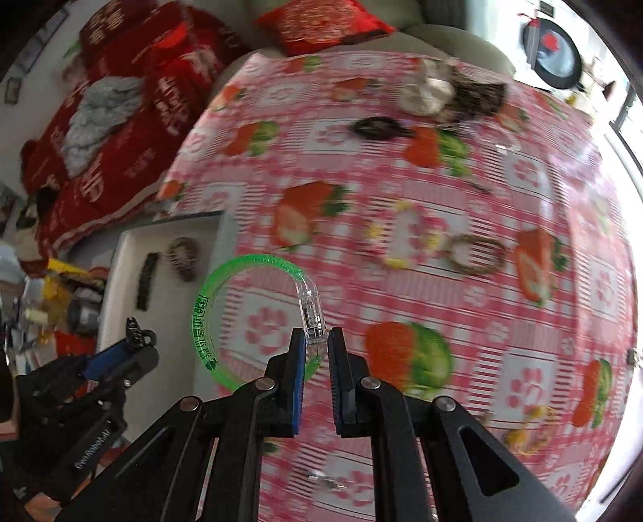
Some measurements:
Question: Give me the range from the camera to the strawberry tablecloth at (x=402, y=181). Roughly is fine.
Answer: roughly 24 cm

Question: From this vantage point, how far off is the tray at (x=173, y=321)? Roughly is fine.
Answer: roughly 25 cm

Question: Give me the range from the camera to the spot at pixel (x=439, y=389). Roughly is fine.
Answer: roughly 17 cm

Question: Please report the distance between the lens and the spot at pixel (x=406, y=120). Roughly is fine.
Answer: roughly 26 cm

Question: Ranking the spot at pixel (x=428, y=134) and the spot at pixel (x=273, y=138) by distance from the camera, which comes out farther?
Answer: the spot at pixel (x=273, y=138)

